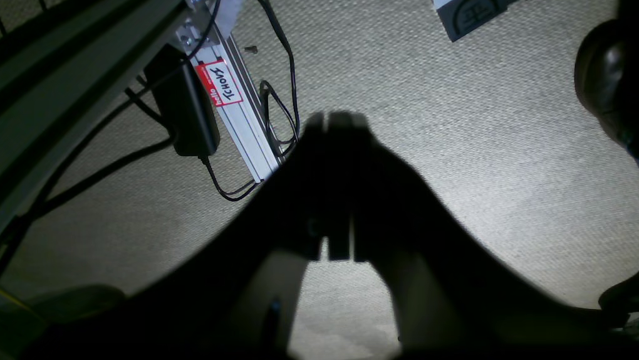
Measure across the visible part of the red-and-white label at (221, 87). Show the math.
Actual span ≈ 7.1 cm
Edge pixels: (209, 63), (230, 103)
Apparent span = sqrt((230 - 209)^2 + (103 - 63)^2) = 45 px
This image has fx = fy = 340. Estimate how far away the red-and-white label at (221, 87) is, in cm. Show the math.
Depth = focal length * actual span / apparent span = 340 * 7.1 / 45 = 53.6 cm
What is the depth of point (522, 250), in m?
1.008
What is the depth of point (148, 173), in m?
0.827
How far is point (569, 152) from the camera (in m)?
0.782
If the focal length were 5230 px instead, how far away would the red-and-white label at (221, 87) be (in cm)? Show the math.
Depth = focal length * actual span / apparent span = 5230 * 7.1 / 45 = 825.2 cm
